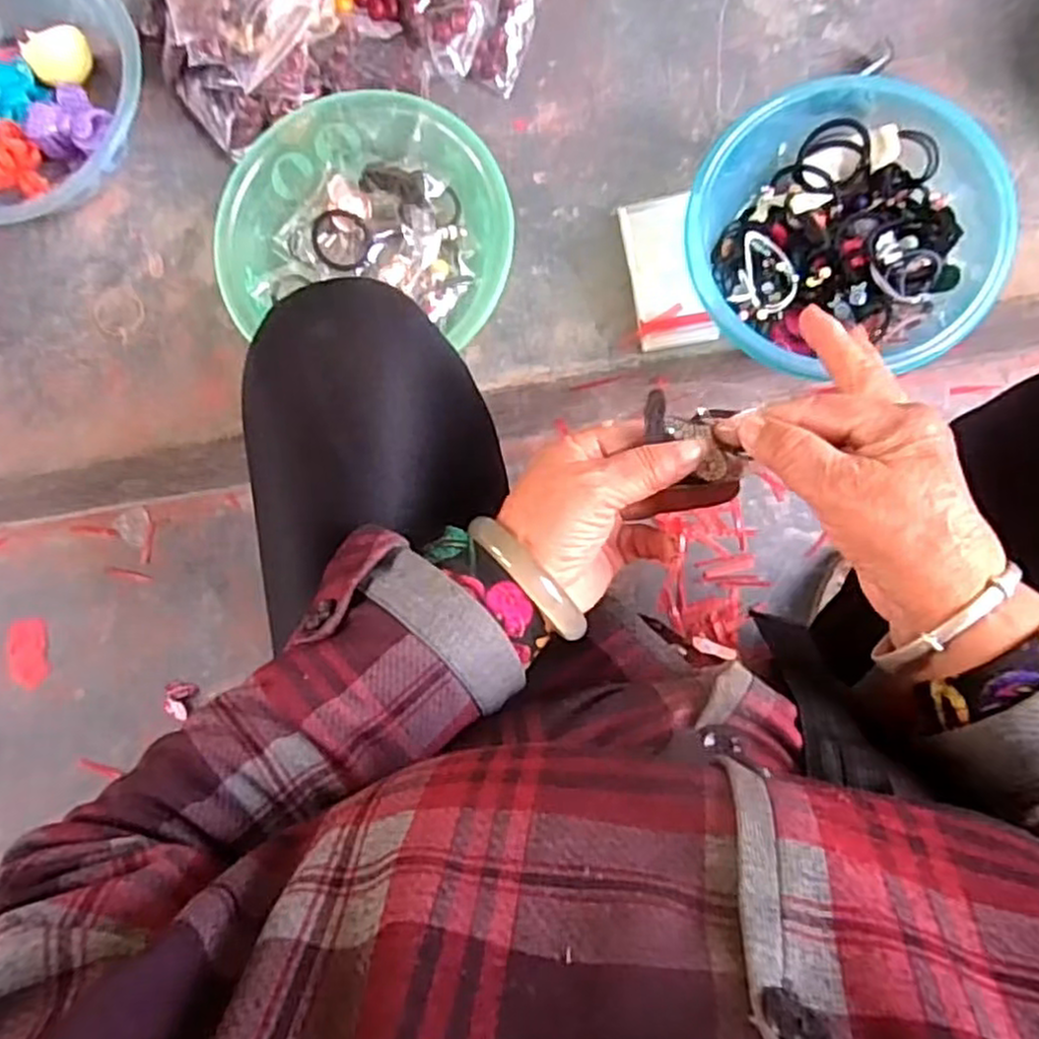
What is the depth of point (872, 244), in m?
0.544
